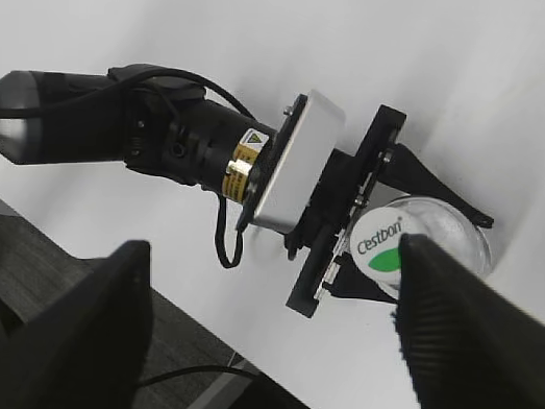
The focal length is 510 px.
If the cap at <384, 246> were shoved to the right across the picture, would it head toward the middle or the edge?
The edge

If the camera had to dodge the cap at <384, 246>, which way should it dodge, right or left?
Left

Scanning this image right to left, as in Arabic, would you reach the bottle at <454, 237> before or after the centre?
Before

